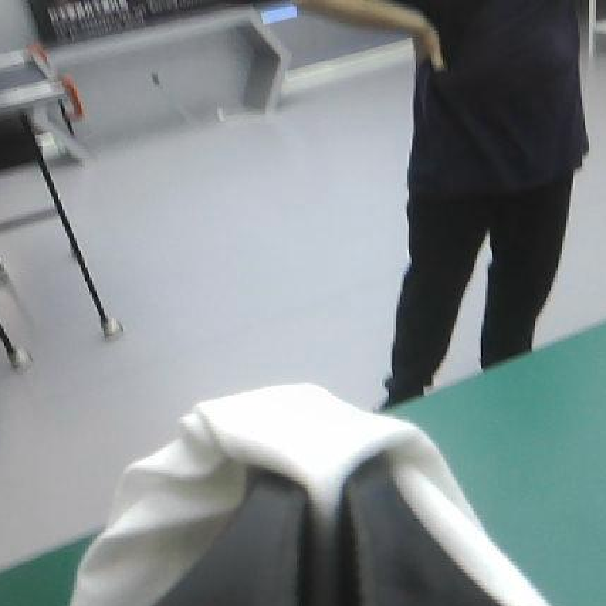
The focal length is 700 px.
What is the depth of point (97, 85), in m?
4.732
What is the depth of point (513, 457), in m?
0.806
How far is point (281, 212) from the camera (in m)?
3.440
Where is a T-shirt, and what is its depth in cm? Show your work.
Location: (500, 117)
Edge pixels: (414, 98), (579, 89)
Apparent size = sqrt((579 - 414)**2 + (98 - 89)**2) = 165 px
Real size ~ 33.7 cm
Depth = focal length * real size / apparent size = 700 * 33.7 / 165 = 143.0 cm
